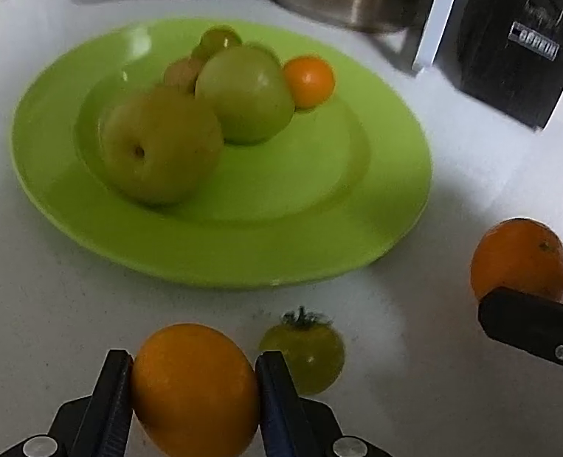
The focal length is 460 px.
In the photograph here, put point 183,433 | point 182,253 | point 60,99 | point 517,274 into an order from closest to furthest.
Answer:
point 183,433
point 517,274
point 182,253
point 60,99

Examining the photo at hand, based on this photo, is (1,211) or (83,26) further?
(83,26)

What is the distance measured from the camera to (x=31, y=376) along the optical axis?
136 millimetres

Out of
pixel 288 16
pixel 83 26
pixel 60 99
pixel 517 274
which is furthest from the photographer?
pixel 288 16

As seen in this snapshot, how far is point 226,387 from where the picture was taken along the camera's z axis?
101 millimetres

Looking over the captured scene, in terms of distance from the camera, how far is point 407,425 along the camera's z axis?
0.155m

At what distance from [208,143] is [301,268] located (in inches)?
2.41

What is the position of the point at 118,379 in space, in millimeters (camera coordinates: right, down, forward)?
(-37, 36, 97)

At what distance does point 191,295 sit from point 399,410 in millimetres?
93

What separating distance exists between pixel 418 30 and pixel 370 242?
314mm

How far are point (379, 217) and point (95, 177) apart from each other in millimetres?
127

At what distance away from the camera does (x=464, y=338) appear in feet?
0.610

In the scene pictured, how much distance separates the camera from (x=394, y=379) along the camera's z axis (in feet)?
0.547

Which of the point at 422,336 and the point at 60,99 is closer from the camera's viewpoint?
the point at 422,336

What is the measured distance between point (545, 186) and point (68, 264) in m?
0.300

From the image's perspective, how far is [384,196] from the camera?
8.33 inches

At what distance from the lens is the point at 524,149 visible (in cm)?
30.7

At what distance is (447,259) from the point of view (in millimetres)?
215

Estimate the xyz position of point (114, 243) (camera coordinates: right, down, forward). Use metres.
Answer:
(-0.061, 0.005, 0.159)

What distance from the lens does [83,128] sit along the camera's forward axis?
0.210 m

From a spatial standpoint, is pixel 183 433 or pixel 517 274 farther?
pixel 517 274

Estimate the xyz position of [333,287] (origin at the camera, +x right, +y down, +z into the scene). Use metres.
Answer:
(0.022, 0.024, 0.189)
